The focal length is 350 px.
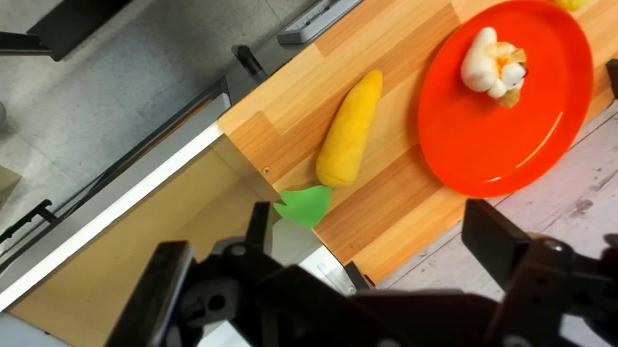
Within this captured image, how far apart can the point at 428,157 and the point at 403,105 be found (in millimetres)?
57

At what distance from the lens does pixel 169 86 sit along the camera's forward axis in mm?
848

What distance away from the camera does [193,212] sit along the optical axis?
42.2cm

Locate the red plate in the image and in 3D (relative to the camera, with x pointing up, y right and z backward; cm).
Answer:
(512, 144), at (3.1, 20.6, -36.1)

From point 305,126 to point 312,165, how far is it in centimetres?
3.8

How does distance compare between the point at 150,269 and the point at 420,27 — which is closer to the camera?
the point at 150,269

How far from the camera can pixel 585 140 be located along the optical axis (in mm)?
370

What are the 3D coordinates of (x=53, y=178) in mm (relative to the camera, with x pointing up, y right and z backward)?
(-10, -623, -862)

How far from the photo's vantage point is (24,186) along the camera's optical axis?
854 millimetres

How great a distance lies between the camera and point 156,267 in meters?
0.102

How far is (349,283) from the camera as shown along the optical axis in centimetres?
38.6

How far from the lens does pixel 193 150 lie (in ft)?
1.083

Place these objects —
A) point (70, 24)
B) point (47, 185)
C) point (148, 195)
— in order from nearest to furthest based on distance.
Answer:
1. point (148, 195)
2. point (70, 24)
3. point (47, 185)

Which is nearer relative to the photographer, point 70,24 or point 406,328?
point 406,328

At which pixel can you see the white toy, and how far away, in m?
(487, 73), 0.279 m

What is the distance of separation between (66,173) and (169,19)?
1.477 ft

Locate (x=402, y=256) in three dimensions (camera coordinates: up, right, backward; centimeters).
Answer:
(-9.2, 10.4, -39.6)

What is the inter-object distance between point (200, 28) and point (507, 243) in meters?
0.846

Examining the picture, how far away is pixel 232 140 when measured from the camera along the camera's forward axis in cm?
31.6
